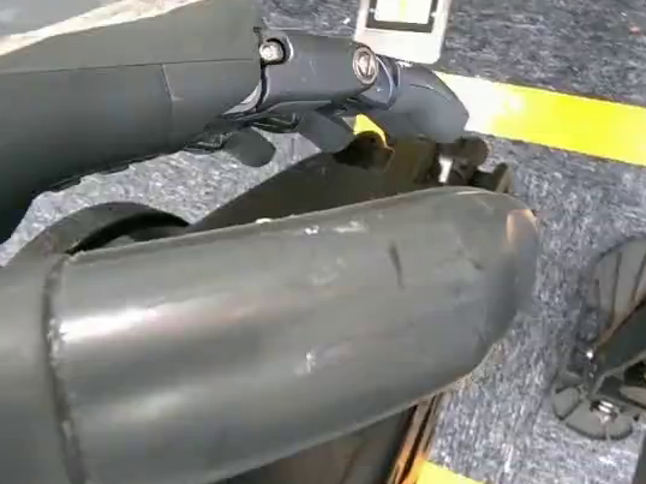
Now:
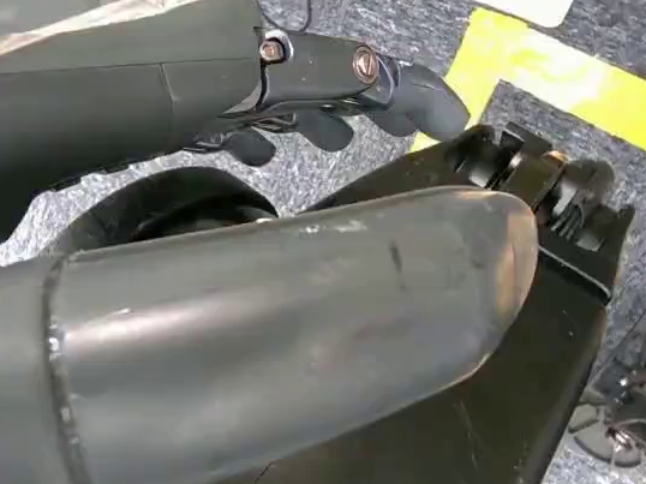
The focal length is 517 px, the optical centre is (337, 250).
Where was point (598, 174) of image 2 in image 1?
[469, 147]
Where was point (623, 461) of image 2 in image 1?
[617, 434]
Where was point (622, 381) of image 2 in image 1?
[588, 354]
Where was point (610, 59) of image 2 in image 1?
[489, 76]
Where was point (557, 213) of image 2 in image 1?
[442, 183]
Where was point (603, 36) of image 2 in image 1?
[477, 60]
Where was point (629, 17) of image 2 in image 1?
[494, 39]
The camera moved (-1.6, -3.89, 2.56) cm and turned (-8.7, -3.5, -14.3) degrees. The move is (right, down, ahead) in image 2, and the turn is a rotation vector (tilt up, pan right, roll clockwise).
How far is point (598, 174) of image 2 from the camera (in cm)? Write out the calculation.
Match in image 1: (469, 147)
Lens distortion: small
Corrected for the turn = (469, 147) rotated by (8.7, 3.5, 14.3) degrees = (542, 103)
Disparity in y = 103 − 174 = -71 px
Pixels from centre = 103 − 250 = -147 px
Depth = (focal length × move down − pixels from centre × move ahead) / disparity = (517 × (-3.89) − (-147) × 2.56) / (-71) = (-2011.13 − (-376.32)) / (-71) = -1634.81 / (-71) = 23.0 cm
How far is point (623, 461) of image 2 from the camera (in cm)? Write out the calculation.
Match in image 1: (617, 434)
Lens distortion: small
Corrected for the turn = (617, 434) rotated by (8.7, 3.5, 14.3) degrees = (599, 419)
Disparity in y = 419 − 461 = -42 px
Pixels from centre = 419 − 250 = 169 px
Depth = (focal length × move down − pixels from centre × move ahead) / disparity = (517 × (-3.89) − 169 × 2.56) / (-42) = (-2011.13 − 432.64) / (-42) = -2443.77 / (-42) = 58.2 cm
